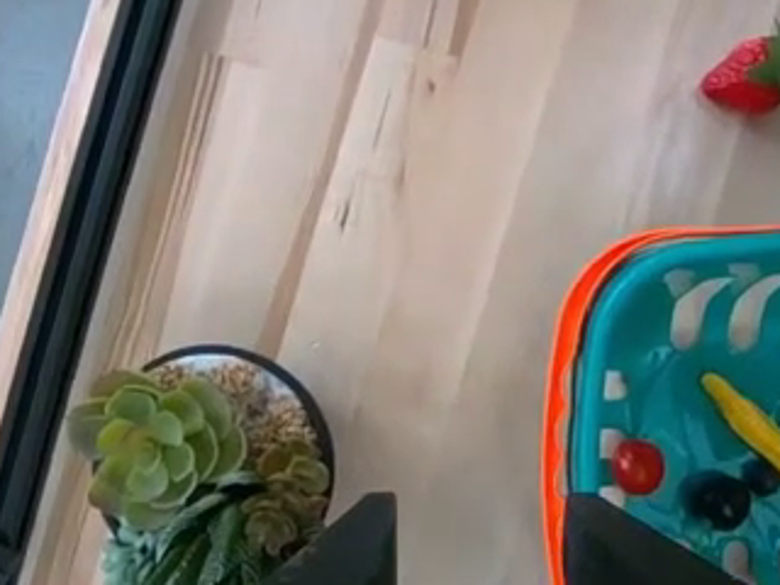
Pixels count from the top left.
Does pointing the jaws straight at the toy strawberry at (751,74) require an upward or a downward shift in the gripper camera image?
Up
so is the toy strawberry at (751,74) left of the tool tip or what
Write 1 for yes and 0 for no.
0
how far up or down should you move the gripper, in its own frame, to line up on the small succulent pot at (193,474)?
Down 7.7 cm
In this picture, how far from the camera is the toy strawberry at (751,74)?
34.0 cm
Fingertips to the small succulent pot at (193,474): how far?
22.0 cm
